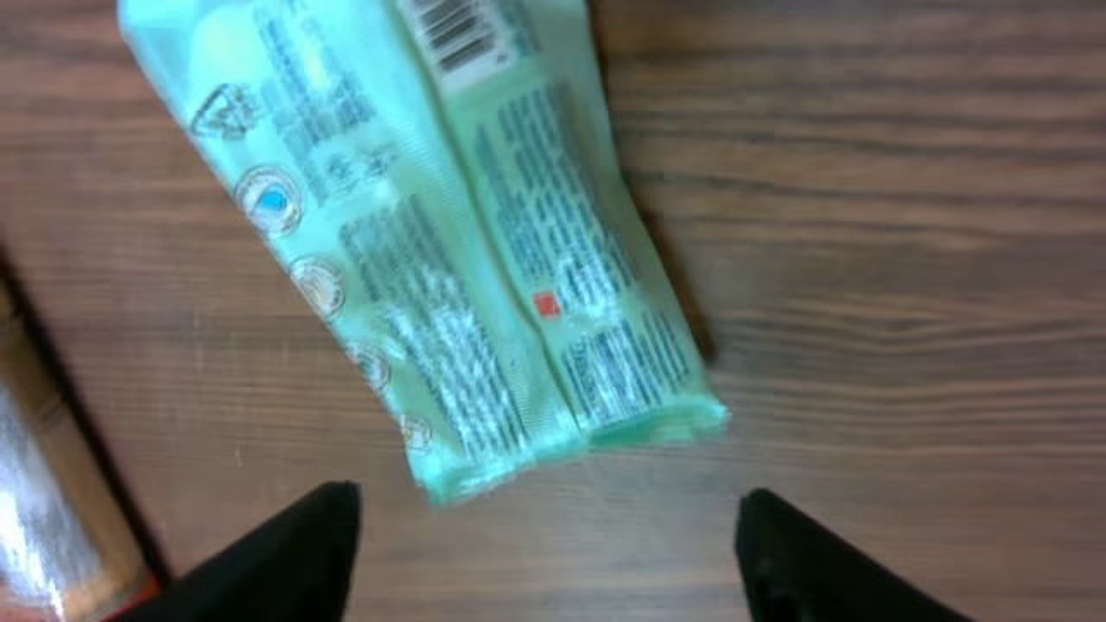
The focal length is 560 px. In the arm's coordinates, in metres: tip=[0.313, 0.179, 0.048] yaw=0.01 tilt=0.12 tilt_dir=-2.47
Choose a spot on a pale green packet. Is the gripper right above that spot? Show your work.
Pale green packet: at (493, 223)
Going straight down, the gripper lands at: (562, 392)
Gap right in the image ≈ -0.015 m
Gap up in the image ≈ 0.036 m
Image right, in the arm's axes = (cos(yaw), sin(yaw)) = (cos(0.01), sin(0.01)) = (1.000, 0.010)
Image up, in the arm's axes = (-sin(yaw), cos(yaw)) = (-0.010, 1.000)
Move = gap right * image right + gap up * image up = -0.015 * (1.000, 0.010) + 0.036 * (-0.010, 1.000) = (-0.015, 0.036) m
Target = tip + move = (0.313, 0.179) + (-0.015, 0.036) = (0.298, 0.215) m
Distance to move = sqrt((-0.015)^2 + 0.036^2) = 0.039 m
Lined up (within 0.02 m)? 0.039 >= 0.02, so no
